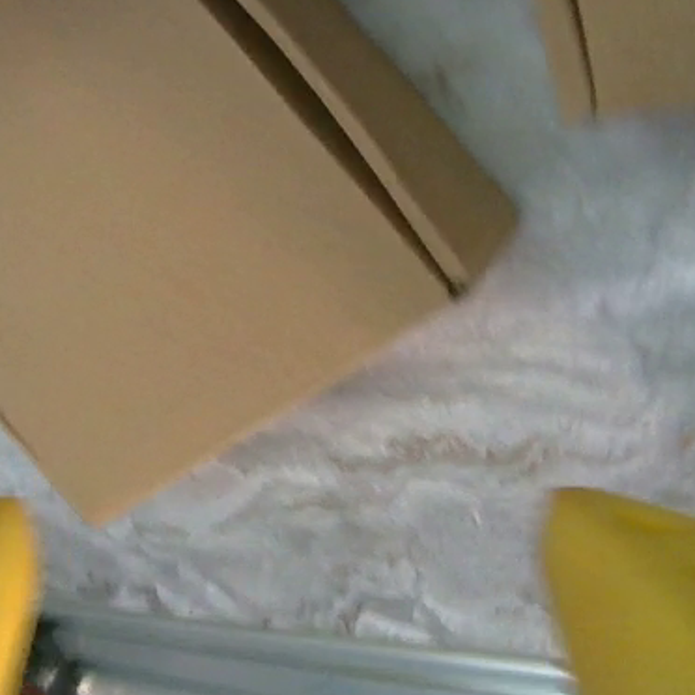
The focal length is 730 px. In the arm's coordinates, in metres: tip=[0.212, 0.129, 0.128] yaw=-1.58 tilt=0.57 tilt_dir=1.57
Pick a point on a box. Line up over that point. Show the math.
Box: at (148, 217)
Where the gripper would land: (494, 268)
Gap right in the picture ≈ -0.086 m
Gap up in the picture ≈ -0.001 m
Picture right, in the arm's axes = (cos(yaw), sin(yaw)) = (cos(-1.58), sin(-1.58)) = (-0.009, -1.000)
Picture up, in the arm's axes = (-sin(yaw), cos(yaw)) = (1.000, -0.009)
Move = gap right × picture right + gap up × picture up = -0.086 × (-0.009, -1.000) + (-0.001) × (1.000, -0.009) = (0.000, 0.086) m
Target = tip + move = (0.212, 0.129) + (0.000, 0.086) = (0.212, 0.215) m
Distance to move = √(0.000² + 0.086²) = 0.086 m
Already lined up (within 0.02 m)? 0.086 ≥ 0.02, so no
